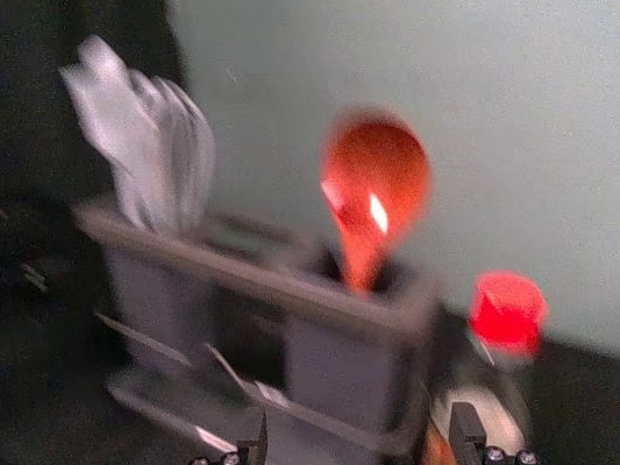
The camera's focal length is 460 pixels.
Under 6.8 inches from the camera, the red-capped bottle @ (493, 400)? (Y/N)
N
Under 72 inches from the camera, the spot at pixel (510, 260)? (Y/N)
Y
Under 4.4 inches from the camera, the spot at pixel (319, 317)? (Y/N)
N
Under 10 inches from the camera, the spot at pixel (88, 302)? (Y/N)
N
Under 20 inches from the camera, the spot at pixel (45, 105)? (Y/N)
N
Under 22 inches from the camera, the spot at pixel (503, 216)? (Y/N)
N
